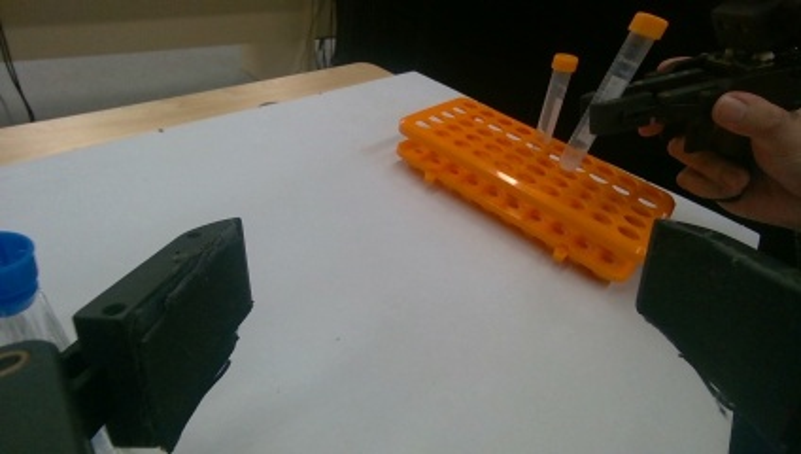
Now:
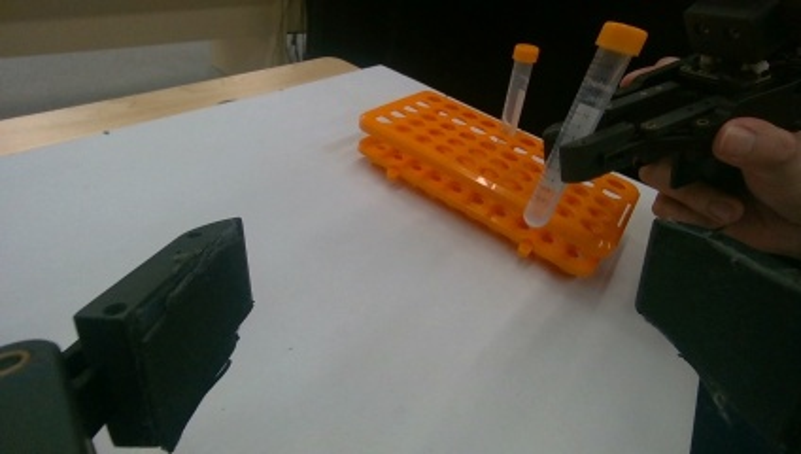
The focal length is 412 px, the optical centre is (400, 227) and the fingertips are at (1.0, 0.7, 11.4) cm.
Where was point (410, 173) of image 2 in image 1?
[448, 176]
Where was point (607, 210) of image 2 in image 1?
[643, 219]
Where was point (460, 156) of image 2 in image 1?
[496, 161]
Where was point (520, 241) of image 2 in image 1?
[555, 245]
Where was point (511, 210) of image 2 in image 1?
[546, 215]
